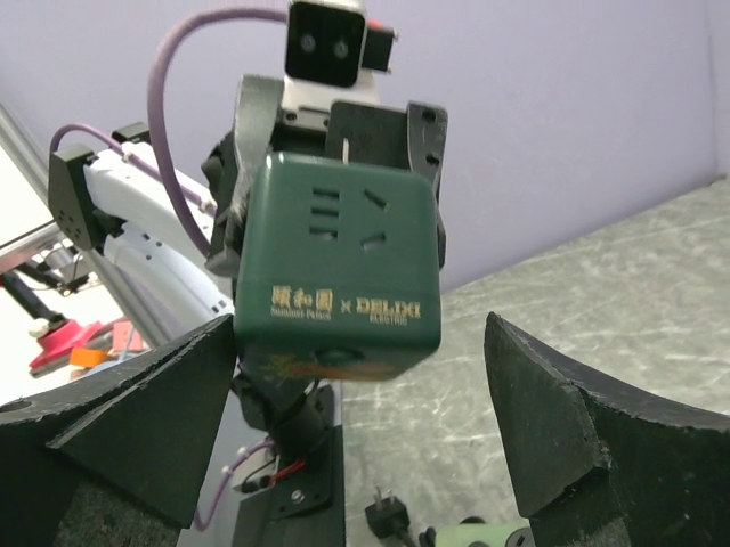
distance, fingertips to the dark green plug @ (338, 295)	3.4 centimeters
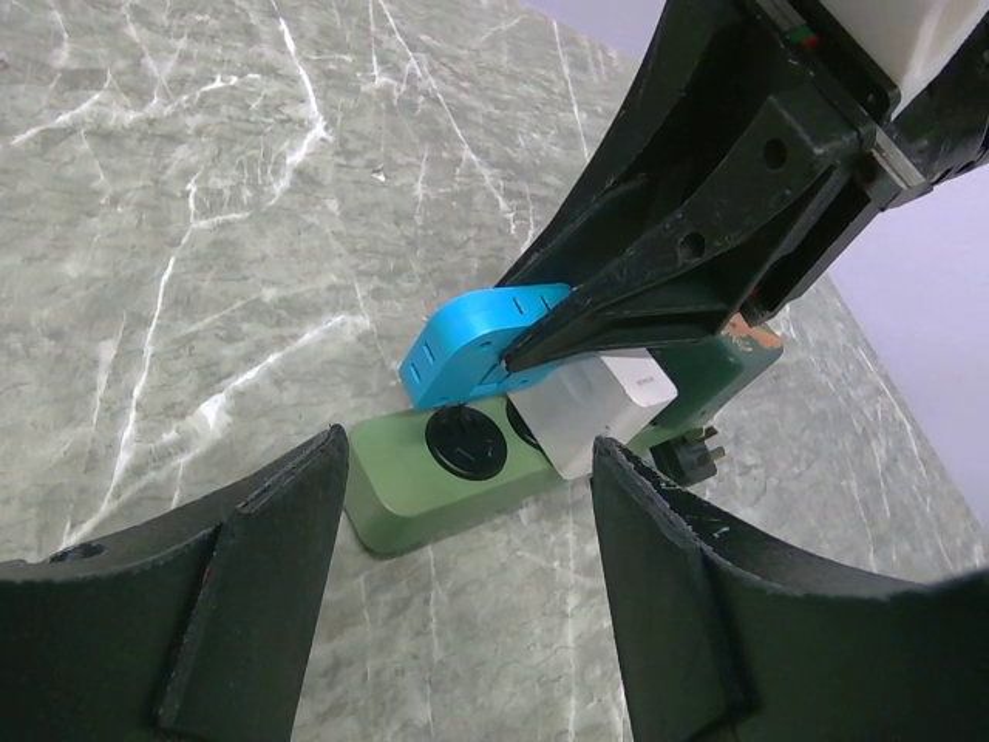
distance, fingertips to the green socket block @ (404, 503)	8.5 centimeters
